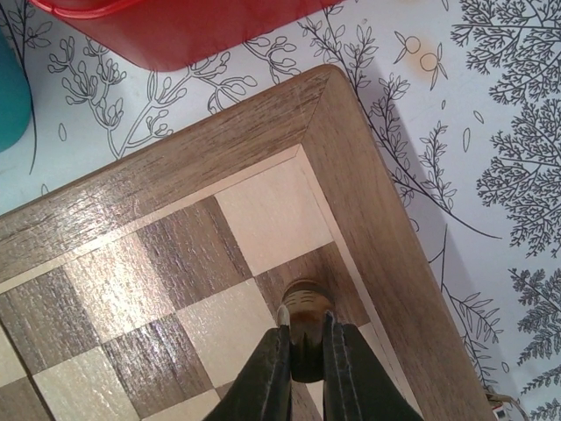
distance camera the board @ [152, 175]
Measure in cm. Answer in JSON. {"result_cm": 12.8}
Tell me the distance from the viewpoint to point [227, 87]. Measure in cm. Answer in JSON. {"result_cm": 14.8}
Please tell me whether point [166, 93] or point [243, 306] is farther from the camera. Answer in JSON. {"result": "point [166, 93]"}
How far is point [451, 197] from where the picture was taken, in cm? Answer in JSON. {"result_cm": 14.3}
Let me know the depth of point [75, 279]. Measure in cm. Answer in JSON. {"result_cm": 13.4}
